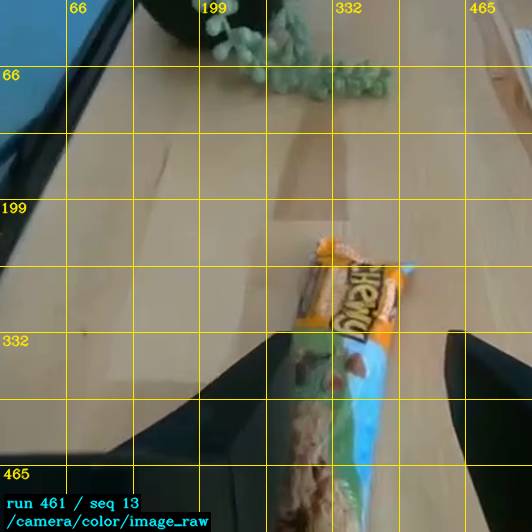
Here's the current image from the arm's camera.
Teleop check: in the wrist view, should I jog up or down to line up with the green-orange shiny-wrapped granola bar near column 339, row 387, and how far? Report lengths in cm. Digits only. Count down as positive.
2.4
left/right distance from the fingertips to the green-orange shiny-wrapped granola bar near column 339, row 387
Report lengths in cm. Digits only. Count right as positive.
-0.7
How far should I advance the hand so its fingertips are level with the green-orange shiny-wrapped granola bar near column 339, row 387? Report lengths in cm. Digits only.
2.0
